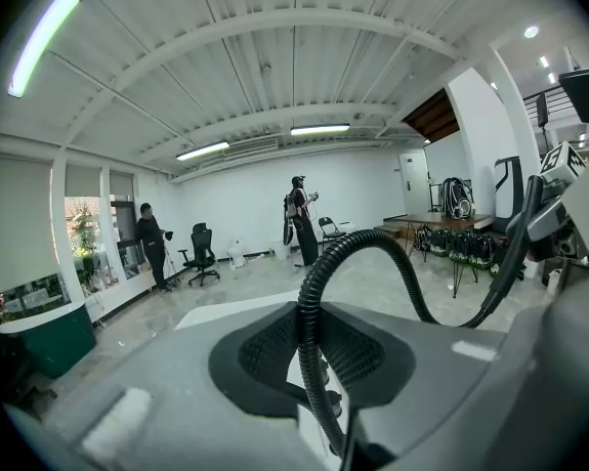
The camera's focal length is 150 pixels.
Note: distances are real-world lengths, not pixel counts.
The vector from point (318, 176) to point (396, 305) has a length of 3.42 m.
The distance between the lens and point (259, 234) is 4.00 m.
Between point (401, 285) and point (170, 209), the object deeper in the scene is point (170, 209).
